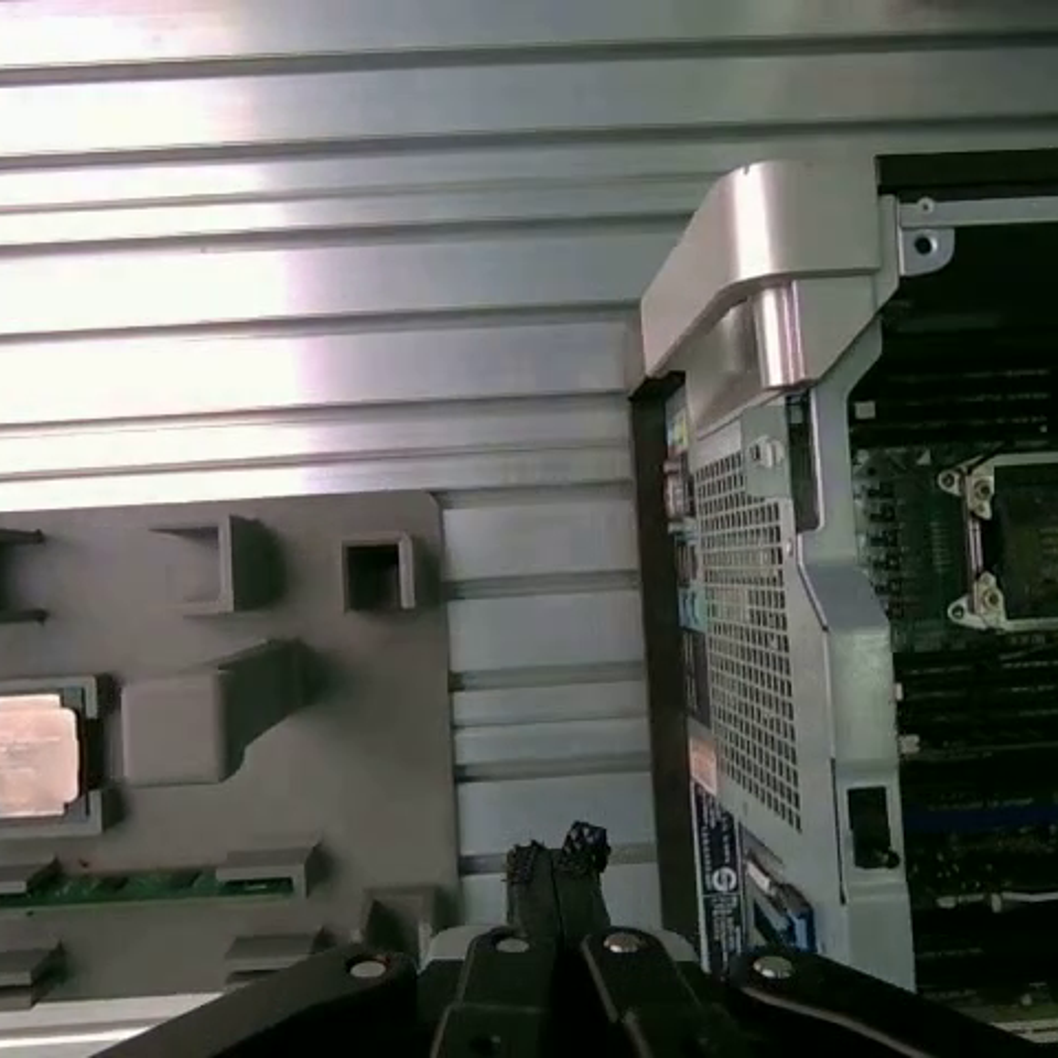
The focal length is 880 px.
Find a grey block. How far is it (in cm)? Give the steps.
Location: (195, 726)
Endpoints: (198, 671), (229, 774)
Apparent span = √((229 − 198)² + (774 − 671)²) = 108 px
Actual span ≈ 2.9 cm
Depth = focal length × actual span ÷ apparent span = 880 × 2.9 ÷ 108 = 23.6 cm
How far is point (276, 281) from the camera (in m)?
0.385
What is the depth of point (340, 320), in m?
0.386
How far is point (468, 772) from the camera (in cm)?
38.1
